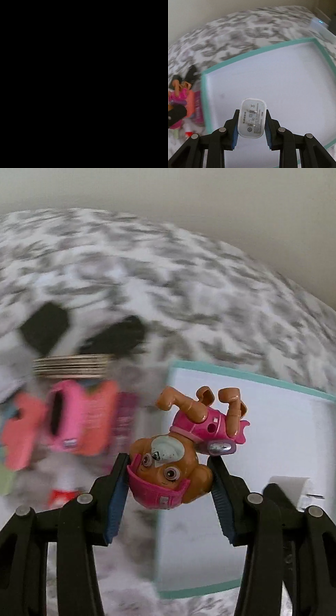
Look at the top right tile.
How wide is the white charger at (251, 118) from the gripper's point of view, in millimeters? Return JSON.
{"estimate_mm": 27}

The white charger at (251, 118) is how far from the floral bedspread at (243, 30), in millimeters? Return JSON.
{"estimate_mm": 248}

